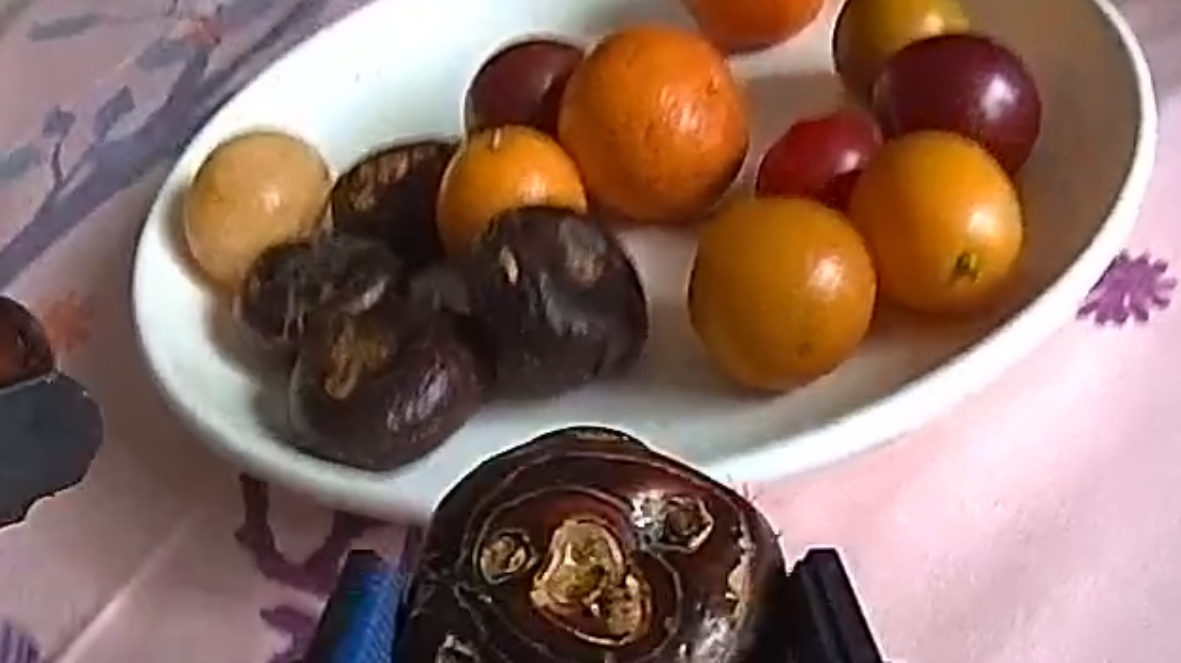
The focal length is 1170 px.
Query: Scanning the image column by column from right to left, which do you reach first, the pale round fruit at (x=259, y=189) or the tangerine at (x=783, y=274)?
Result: the tangerine
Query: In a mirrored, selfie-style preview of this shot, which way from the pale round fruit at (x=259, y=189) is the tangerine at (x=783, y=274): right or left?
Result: left
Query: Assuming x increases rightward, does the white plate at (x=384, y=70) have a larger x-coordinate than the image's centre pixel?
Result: no
